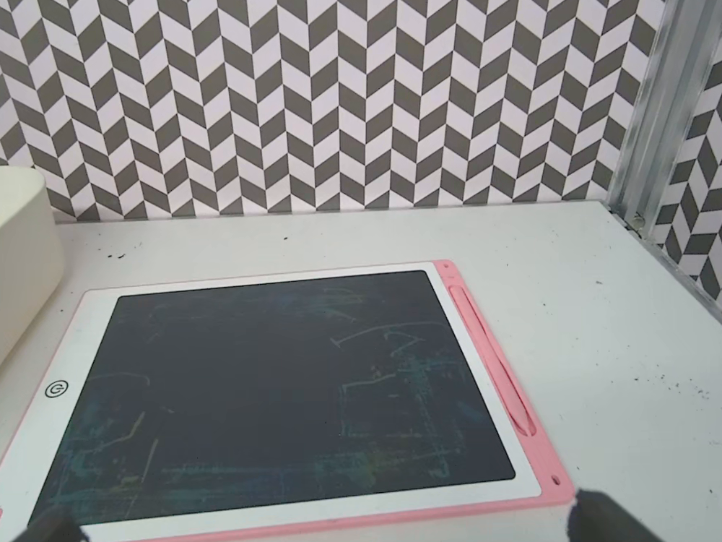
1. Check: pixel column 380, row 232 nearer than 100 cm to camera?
yep
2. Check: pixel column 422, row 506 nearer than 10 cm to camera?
nope
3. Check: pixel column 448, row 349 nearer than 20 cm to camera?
nope
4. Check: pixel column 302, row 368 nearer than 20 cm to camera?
nope
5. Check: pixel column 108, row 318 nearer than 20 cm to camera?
nope
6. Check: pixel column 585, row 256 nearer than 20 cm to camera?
nope
